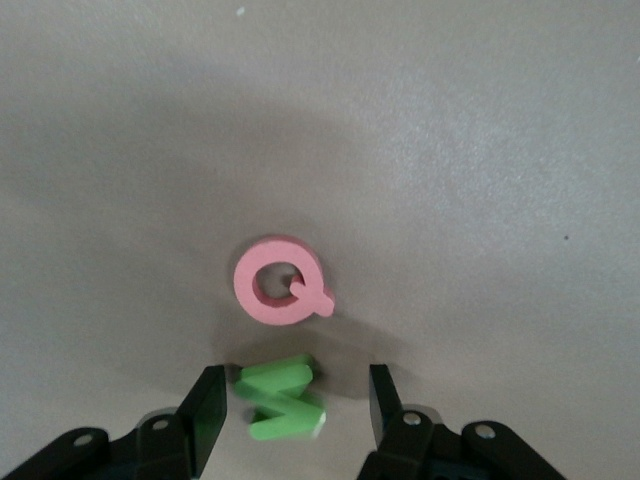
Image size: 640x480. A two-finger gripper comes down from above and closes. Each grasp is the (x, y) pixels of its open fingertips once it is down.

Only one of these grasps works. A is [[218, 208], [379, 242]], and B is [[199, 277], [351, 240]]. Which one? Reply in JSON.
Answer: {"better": "B", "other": "slips"}

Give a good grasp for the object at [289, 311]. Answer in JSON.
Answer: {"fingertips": [[208, 259], [363, 296]]}

